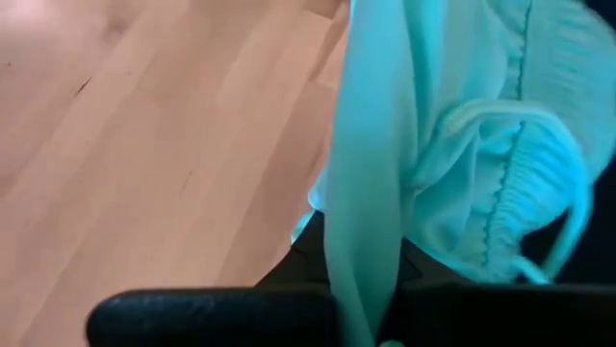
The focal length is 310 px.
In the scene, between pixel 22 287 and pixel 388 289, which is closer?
pixel 388 289

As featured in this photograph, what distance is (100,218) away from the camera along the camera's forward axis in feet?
1.052

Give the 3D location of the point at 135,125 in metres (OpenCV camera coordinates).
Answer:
(-0.198, -0.055, 0.354)

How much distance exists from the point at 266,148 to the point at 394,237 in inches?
11.89

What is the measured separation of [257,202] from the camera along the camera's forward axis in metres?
0.348

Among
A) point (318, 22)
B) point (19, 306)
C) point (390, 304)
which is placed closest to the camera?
point (390, 304)

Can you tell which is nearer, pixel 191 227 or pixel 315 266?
pixel 315 266

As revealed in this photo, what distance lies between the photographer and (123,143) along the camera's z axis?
346 millimetres

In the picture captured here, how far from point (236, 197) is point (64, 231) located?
0.174 meters

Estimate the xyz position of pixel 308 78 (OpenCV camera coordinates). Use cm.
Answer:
(0.0, -12.4, 40.3)

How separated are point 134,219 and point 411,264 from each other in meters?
0.331

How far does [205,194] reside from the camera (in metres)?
0.342

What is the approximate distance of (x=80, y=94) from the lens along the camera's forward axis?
14.00 inches

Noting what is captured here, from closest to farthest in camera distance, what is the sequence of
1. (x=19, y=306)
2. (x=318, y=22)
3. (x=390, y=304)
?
(x=390, y=304) → (x=19, y=306) → (x=318, y=22)

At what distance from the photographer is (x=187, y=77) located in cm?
38.0

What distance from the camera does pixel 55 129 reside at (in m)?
0.340

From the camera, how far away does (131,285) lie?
1.006 ft

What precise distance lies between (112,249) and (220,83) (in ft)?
0.723

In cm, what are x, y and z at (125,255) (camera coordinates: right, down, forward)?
(-18.5, 8.3, 31.4)

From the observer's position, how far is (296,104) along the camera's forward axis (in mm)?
390

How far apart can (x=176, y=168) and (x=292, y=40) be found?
0.738 ft

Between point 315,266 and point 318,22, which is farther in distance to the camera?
point 318,22

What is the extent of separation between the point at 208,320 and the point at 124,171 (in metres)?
0.358
